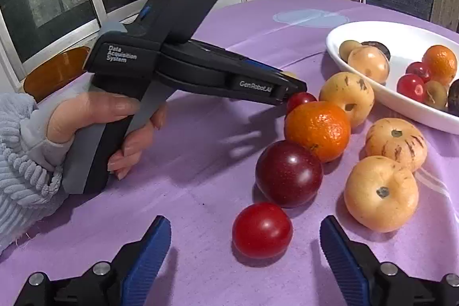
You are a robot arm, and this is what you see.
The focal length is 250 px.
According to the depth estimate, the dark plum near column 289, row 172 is 13.3 centimeters from the camera.
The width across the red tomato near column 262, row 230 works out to 3.2 centimeters.
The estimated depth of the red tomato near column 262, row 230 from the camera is 11.8 centimeters.
